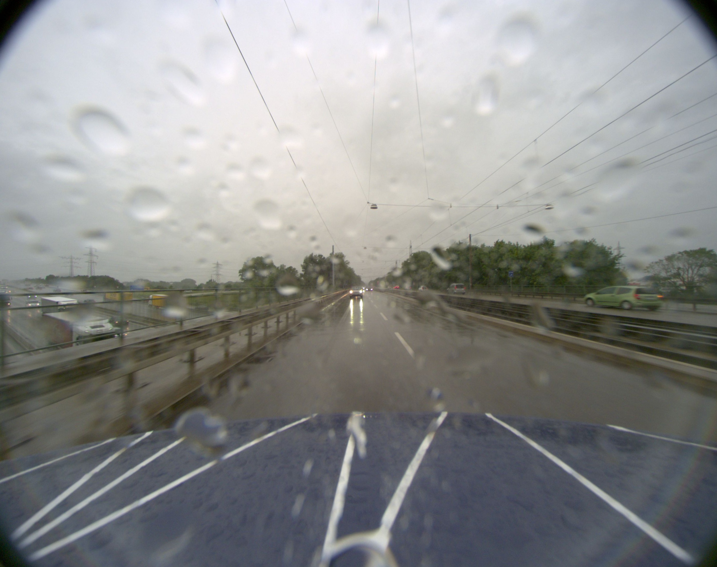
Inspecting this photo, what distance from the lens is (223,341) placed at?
18.2 ft

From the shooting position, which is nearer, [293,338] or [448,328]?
[293,338]

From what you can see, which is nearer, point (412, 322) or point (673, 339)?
point (673, 339)

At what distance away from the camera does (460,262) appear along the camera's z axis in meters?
58.4

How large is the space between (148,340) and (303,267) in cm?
6427

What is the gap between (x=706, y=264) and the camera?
259 ft

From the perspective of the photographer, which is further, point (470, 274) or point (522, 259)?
point (470, 274)

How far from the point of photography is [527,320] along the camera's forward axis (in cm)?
1082

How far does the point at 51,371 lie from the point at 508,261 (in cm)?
4789

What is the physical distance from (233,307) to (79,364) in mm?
8093

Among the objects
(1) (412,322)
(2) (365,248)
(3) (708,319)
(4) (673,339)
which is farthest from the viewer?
(2) (365,248)

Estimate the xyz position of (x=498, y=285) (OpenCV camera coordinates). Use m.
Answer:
(25.74, -0.14, 46.90)

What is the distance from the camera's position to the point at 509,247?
44.7 meters

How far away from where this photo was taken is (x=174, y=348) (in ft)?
15.3

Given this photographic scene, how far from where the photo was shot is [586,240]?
180 ft

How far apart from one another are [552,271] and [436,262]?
40777 millimetres

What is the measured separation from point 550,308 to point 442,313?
21.1ft

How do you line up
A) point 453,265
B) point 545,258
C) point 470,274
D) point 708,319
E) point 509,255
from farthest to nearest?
point 453,265 > point 470,274 > point 509,255 > point 545,258 > point 708,319

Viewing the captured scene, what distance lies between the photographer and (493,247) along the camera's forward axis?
52564mm

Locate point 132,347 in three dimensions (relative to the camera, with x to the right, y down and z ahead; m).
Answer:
(-5.96, 1.58, 6.59)

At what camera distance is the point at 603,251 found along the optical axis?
49640 millimetres

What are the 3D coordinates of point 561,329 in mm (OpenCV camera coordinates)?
(7102, 1503, 8891)

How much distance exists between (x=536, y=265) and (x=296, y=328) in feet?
135
